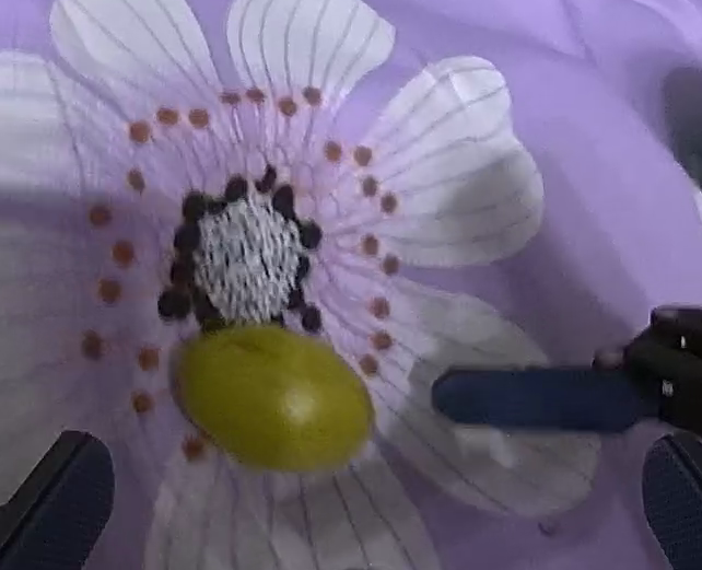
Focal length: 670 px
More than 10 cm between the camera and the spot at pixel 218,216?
Yes.

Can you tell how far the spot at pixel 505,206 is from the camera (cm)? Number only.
23.0

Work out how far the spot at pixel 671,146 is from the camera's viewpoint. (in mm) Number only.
326

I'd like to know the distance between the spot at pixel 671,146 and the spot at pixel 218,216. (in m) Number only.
0.261

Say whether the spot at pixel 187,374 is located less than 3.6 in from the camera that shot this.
No.

